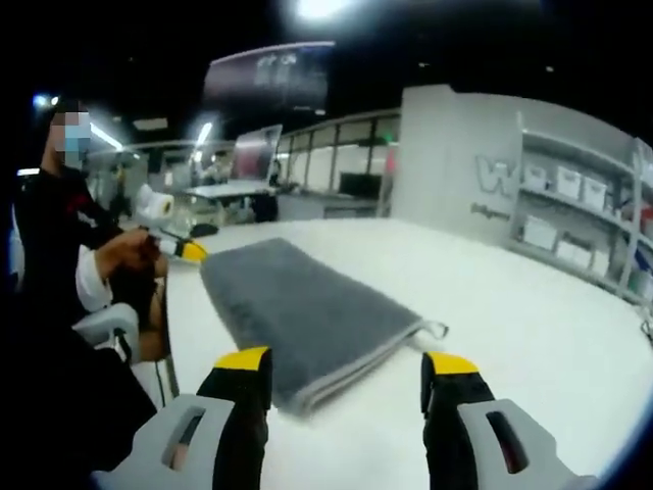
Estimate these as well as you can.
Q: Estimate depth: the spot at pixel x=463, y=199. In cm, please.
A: 242.6 cm, roughly.
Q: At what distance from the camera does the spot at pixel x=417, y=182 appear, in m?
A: Looks like 2.775 m.
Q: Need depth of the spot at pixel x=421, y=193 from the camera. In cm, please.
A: Maybe 277.7 cm.
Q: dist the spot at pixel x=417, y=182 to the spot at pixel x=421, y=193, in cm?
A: approx 17.0 cm
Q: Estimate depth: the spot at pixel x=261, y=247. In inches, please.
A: Somewhere near 15.5 in.
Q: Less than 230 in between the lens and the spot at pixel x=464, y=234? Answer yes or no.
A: Yes.
